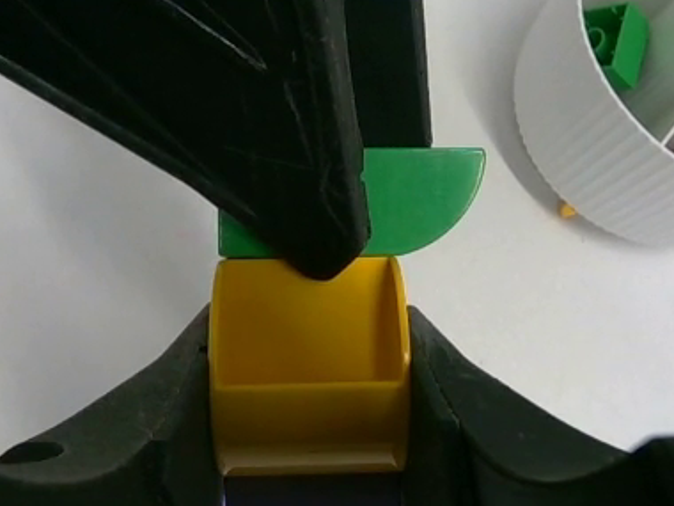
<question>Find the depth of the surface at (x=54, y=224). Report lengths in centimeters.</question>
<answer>About 31.1 centimeters</answer>
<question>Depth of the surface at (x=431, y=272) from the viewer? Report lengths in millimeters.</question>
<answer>About 333 millimeters</answer>
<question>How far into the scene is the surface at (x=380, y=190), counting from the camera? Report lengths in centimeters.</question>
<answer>About 12.2 centimeters</answer>
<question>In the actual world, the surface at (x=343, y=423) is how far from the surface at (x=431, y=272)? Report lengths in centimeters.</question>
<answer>About 22.5 centimeters</answer>
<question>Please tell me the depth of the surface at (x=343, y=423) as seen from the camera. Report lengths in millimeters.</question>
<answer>About 113 millimeters</answer>
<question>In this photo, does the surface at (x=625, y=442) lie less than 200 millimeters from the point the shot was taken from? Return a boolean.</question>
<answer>False</answer>
